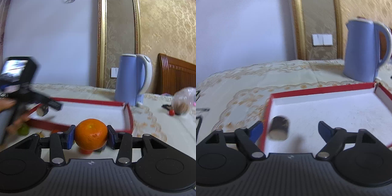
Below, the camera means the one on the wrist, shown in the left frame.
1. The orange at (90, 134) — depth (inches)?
4.4
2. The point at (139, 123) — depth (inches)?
14.0
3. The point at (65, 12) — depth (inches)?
36.4
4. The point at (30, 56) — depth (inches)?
41.4
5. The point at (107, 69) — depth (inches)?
40.8
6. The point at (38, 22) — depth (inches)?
36.9
